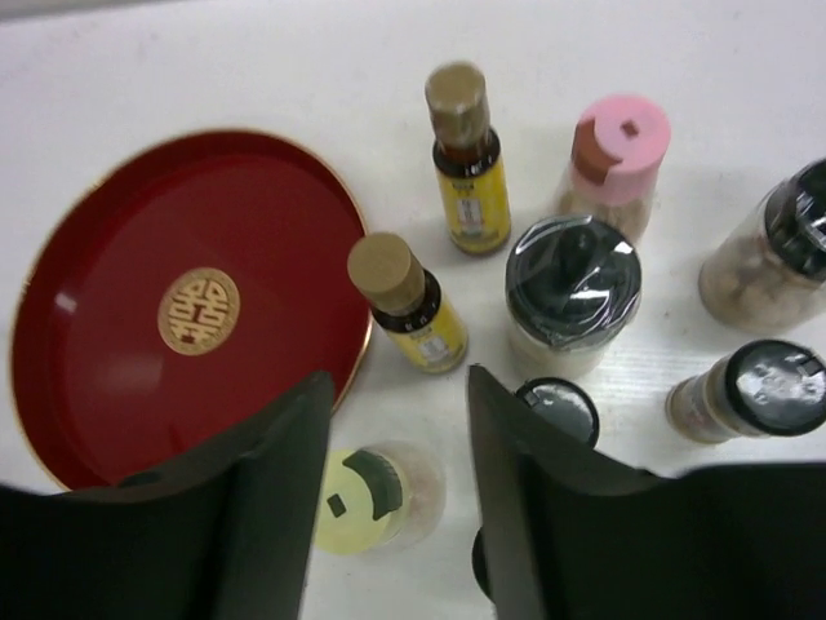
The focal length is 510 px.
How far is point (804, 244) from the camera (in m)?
0.224
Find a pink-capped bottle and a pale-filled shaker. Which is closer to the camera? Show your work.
Pink-capped bottle: pixel (624, 132), depth ≈ 25.5 cm
Pale-filled shaker: pixel (572, 271), depth ≈ 22.1 cm
Compare the depths: 22.1 < 25.5
Closer to the camera: pale-filled shaker
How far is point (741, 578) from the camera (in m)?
0.030
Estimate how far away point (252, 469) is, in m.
0.081
